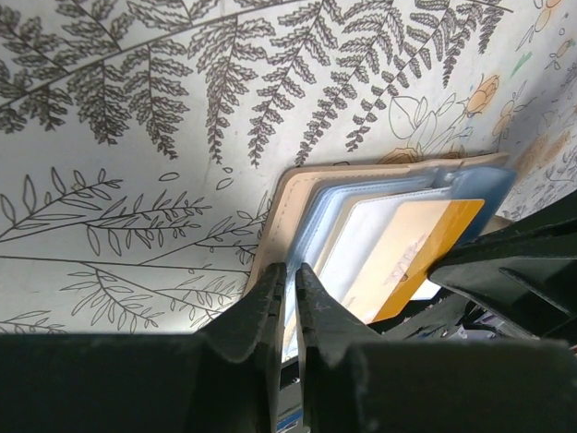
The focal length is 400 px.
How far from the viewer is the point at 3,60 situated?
0.064 meters

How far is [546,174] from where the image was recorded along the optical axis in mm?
303

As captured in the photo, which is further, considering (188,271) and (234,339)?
(188,271)

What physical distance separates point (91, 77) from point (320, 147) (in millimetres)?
69

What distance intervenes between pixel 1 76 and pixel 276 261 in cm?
9.8

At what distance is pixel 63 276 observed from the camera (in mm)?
97

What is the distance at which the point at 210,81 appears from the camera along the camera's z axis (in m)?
0.088

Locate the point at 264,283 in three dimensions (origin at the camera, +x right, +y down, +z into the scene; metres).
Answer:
(-0.007, 0.020, 0.117)

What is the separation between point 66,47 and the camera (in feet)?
0.223

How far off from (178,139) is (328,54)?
0.045m

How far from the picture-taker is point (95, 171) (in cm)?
8.5

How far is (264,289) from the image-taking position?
0.366 ft

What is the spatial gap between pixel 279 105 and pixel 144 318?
7.7 centimetres

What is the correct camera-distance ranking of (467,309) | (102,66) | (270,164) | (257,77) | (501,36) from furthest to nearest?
(467,309)
(501,36)
(270,164)
(257,77)
(102,66)

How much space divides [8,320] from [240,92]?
0.256ft

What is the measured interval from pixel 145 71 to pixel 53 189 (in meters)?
0.031

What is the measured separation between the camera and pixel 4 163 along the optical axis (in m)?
0.073

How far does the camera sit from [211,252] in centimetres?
12.5

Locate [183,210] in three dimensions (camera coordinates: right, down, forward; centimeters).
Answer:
(-2.8, -0.2, 10.7)

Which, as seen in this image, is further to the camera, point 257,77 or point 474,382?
point 257,77

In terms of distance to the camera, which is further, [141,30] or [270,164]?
[270,164]

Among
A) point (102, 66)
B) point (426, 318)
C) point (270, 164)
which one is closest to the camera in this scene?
point (102, 66)

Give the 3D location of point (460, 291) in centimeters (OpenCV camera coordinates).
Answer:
(9.0, 3.9, 20.5)
